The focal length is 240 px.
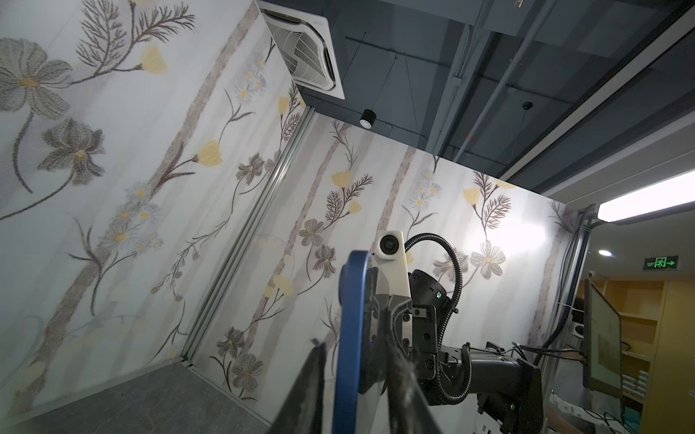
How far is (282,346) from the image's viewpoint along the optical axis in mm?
805

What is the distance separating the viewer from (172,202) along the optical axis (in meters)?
0.606

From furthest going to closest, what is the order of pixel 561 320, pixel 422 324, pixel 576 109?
pixel 576 109 > pixel 561 320 > pixel 422 324

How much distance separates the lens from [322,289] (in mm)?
832

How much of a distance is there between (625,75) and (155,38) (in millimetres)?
2397

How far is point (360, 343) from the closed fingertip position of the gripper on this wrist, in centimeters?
1.7

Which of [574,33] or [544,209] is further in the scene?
[574,33]

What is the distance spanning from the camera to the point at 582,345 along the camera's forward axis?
0.579m

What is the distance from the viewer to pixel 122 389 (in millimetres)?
572

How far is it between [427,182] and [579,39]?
1731mm

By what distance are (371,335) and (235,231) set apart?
2.905 ft

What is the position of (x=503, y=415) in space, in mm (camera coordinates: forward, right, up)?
(394, 240, -307)

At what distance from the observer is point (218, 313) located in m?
0.853

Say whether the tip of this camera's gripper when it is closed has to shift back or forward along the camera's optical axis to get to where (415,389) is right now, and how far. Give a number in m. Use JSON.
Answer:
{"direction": "back", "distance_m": 0.026}

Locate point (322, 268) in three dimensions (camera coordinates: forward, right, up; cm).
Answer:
(84.9, -11.6, -17.9)

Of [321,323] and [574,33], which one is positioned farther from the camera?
[574,33]

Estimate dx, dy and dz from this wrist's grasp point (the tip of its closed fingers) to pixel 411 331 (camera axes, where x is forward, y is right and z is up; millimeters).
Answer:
(142, 55, -56)

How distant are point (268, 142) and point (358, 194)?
0.365m

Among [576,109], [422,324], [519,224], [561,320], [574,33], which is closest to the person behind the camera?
[422,324]

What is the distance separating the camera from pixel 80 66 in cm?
38.1

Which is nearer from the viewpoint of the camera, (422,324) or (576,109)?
(422,324)

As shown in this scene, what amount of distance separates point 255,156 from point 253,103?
0.526ft

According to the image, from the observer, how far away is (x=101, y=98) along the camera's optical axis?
416 mm

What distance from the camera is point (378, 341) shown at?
0.334 feet

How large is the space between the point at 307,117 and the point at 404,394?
3.358ft

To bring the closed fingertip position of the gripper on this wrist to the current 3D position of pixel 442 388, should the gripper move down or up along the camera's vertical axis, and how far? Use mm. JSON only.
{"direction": "down", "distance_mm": 151}

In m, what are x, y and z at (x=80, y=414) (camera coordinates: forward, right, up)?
(0.481, -0.545, -0.371)
